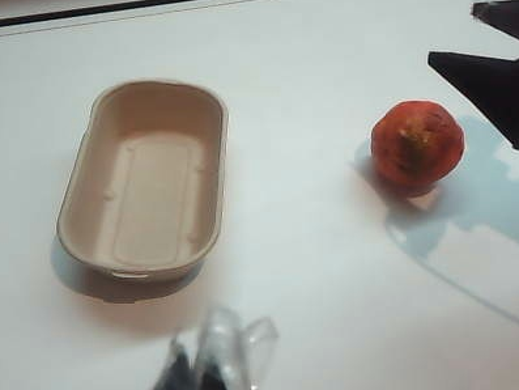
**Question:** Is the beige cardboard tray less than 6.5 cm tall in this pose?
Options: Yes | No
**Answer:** Yes

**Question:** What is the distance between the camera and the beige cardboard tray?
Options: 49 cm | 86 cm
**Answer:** 49 cm

